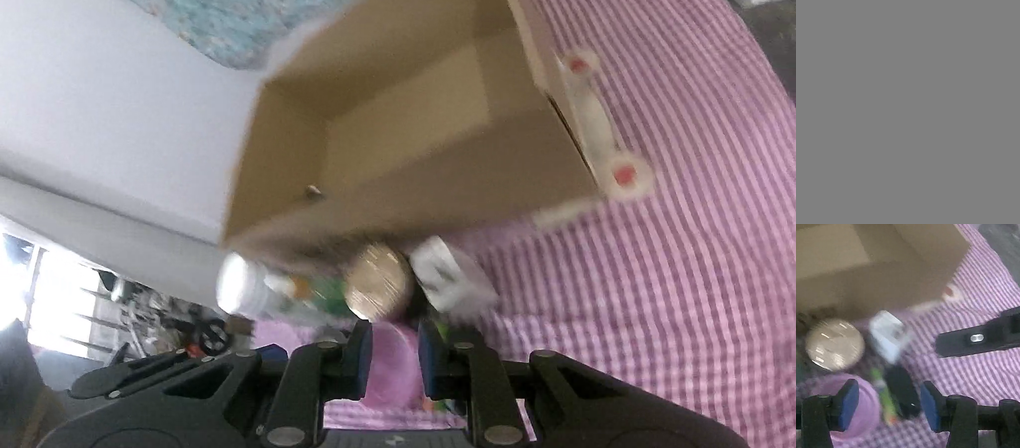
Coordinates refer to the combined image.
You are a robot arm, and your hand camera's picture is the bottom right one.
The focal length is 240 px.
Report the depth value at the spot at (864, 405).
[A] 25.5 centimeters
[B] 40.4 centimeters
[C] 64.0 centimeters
[A]
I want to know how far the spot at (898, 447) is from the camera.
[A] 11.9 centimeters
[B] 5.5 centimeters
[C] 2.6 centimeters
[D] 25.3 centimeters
[D]
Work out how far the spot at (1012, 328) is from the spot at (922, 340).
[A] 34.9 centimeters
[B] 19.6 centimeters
[B]
